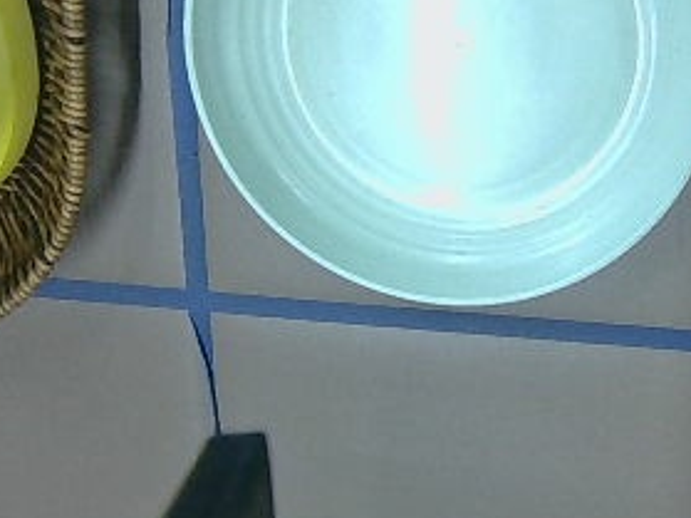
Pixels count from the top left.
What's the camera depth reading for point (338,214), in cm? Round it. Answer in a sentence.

Point (338,214) lies at roughly 46 centimeters from the camera.

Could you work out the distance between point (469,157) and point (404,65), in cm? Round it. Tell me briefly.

Straight-line distance, point (469,157) to point (404,65): 4 centimeters.

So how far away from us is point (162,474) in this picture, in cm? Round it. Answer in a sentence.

In this image, the depth of point (162,474) is roughly 56 centimeters.

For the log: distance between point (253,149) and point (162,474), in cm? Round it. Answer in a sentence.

Point (162,474) lies at a distance from point (253,149) of about 18 centimeters.

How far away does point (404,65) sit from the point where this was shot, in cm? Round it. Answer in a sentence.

The distance from the camera to point (404,65) is 44 centimeters.

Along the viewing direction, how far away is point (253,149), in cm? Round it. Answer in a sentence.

Along the camera's viewing axis, point (253,149) is 46 centimeters out.

